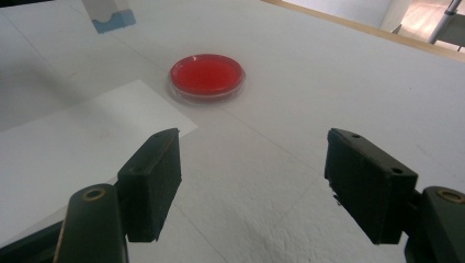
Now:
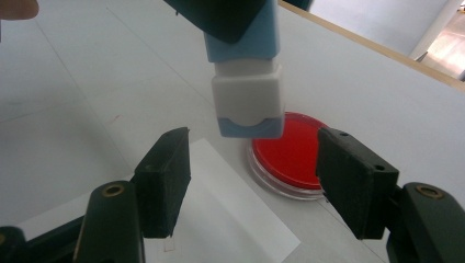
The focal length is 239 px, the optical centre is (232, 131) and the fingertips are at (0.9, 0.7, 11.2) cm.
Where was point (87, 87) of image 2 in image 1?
[51, 58]
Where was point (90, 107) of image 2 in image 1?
[54, 70]
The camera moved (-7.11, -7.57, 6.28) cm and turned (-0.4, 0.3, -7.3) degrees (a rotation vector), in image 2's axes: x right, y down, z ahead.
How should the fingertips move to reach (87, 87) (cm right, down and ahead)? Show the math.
Same point in image 1: (51, 58)
Lens distortion: small
With the camera's turn undone = (51, 58) rotated by (0.4, -0.3, 7.3) degrees = (60, 33)
Disparity in y = 33 − 87 = -54 px
Pixels from centre = 33 − 131 = -98 px
Depth = (focal length × move down − pixels from centre × move ahead) / disparity = (239 × (-7.57) − (-98) × 6.28) / (-54) = (-1809.23 − (-615.44)) / (-54) = -1193.79 / (-54) = 22.1 cm
Right of the camera = (x − centre x) × depth / focal length = (87 − 232) × 22.1 / 239 = -13.4 cm
Down from the camera = (y − centre y) × depth / focal length = (87 − 131) × 22.1 / 239 = -4.1 cm
Offset = (right, down, depth) − fingertips = (-13.4, -4.1, 22.1) − (0.9, 0.7, 11.2) = (-14.3, -4.8, 10.9) cm
If I closed now, would that point be between the fingertips? no
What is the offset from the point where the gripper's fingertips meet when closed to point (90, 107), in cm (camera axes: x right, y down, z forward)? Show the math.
Same point in image 1: (54, 70)
Lens distortion: small
With the camera's turn undone = (54, 70) rotated by (0.4, -0.3, 7.3) degrees = (61, 46)
Disparity in y = 46 − 107 = -61 px
Pixels from centre = 46 − 131 = -85 px
Depth = (focal length × move down − pixels from centre × move ahead) / disparity = (239 × (-7.57) − (-85) × 6.28) / (-61) = (-1809.23 − (-533.8)) / (-61) = -1275.43 / (-61) = 20.9 cm
Right of the camera = (x − centre x) × depth / focal length = (90 − 232) × 20.9 / 239 = -12.4 cm
Down from the camera = (y − centre y) × depth / focal length = (107 − 131) × 20.9 / 239 = -2.1 cm
Offset = (right, down, depth) − fingertips = (-12.4, -2.1, 20.9) − (0.9, 0.7, 11.2) = (-13.3, -2.8, 9.7) cm
If I closed now, would that point be between the fingertips? no
